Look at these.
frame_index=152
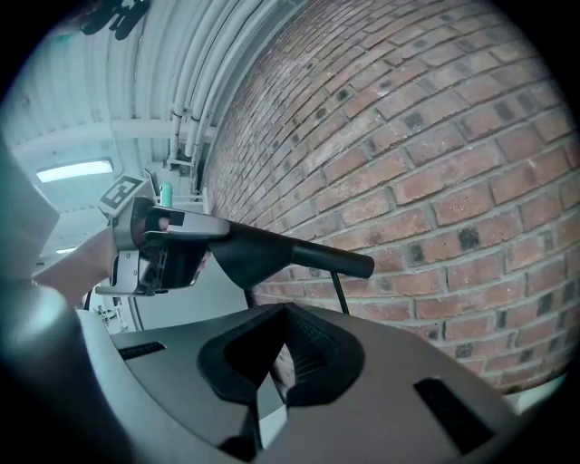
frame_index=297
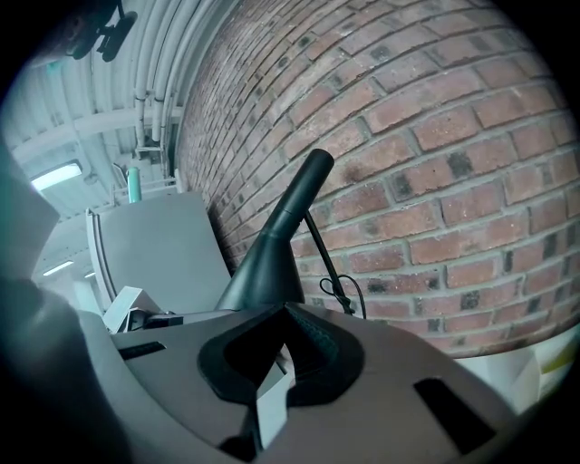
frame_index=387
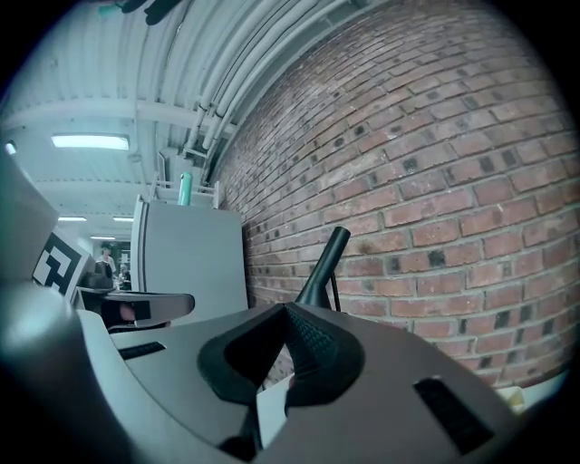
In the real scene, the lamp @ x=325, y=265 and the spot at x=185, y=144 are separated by 239 centimeters, point to point.
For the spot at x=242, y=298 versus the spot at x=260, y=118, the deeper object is the spot at x=260, y=118.
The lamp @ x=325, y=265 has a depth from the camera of 31 centimeters.
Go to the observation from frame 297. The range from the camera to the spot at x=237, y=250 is 62 centimeters.
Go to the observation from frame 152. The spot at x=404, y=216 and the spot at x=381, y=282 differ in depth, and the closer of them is the spot at x=404, y=216.
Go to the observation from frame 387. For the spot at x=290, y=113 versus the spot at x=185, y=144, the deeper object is the spot at x=185, y=144.
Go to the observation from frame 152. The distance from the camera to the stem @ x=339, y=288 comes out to 23 centimeters.
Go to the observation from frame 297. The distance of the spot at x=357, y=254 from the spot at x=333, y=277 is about 9 centimeters.
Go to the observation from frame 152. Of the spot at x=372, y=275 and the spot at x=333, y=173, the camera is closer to the spot at x=372, y=275.
